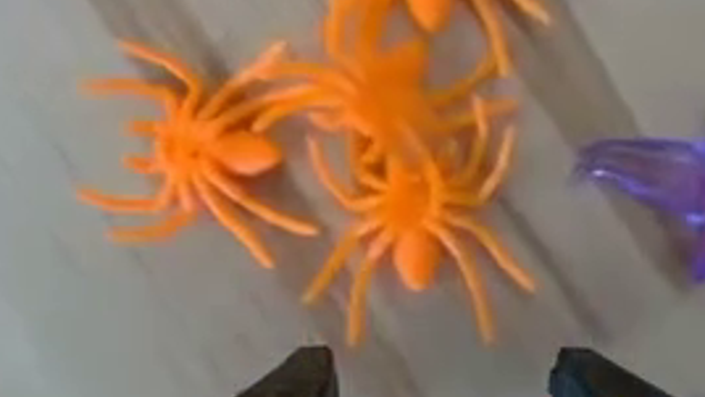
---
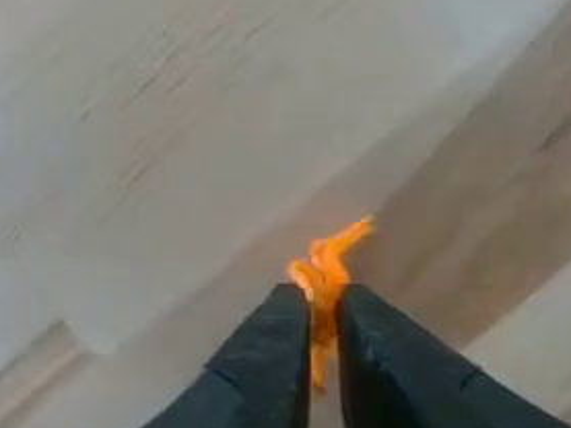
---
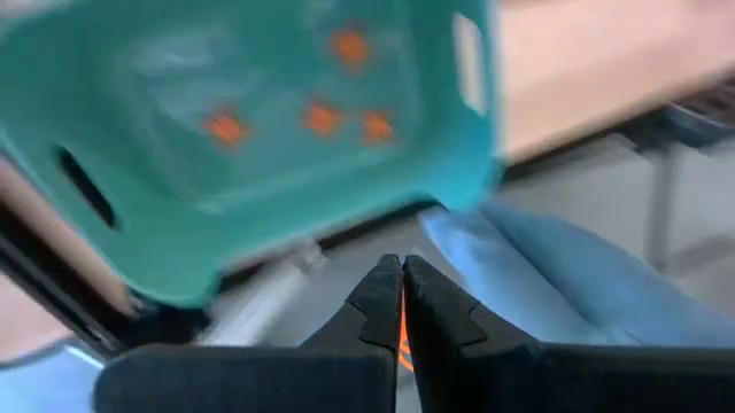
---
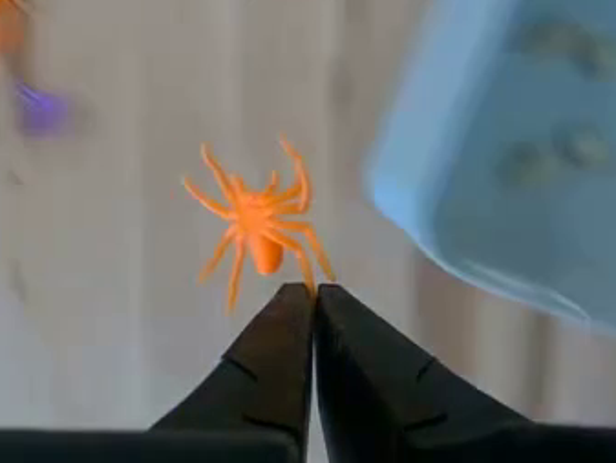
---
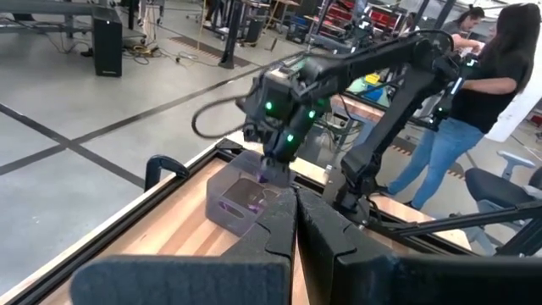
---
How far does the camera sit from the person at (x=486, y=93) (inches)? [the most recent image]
approx. 60.8 in
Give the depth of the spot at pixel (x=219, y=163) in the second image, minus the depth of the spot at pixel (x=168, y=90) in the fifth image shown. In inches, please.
-117.5 in
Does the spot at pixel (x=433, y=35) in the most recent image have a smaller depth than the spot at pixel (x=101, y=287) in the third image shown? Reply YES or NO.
NO
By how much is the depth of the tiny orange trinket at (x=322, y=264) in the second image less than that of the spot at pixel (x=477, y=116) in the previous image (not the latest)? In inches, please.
6.7 in
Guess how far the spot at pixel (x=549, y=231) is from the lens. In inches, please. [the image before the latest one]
approx. 12.5 in
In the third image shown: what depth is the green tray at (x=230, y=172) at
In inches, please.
approx. 9.7 in
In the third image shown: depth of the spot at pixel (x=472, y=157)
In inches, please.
approx. 8.3 in
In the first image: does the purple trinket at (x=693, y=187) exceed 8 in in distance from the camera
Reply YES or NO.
NO
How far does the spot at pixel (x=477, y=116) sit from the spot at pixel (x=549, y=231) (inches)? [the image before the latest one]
approx. 2.9 in
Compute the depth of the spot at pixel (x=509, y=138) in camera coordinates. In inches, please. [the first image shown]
approx. 4.5 in
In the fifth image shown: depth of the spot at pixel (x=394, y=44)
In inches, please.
approx. 19.2 in
